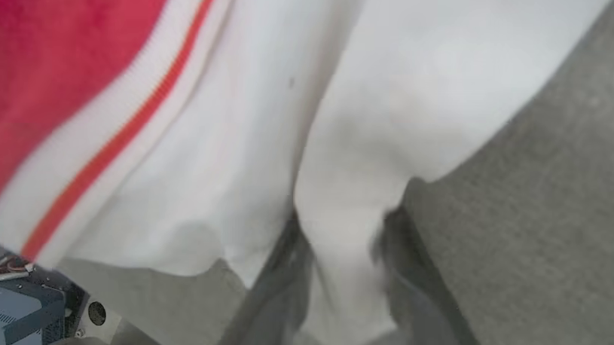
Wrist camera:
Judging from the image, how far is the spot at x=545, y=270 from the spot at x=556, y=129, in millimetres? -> 30 mm
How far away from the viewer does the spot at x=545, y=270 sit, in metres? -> 0.075 m
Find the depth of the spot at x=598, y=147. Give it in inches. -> 2.5 in
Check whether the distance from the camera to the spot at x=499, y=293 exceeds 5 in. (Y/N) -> N
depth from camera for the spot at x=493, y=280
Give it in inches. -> 3.2 in
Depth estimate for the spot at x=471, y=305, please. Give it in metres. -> 0.085 m
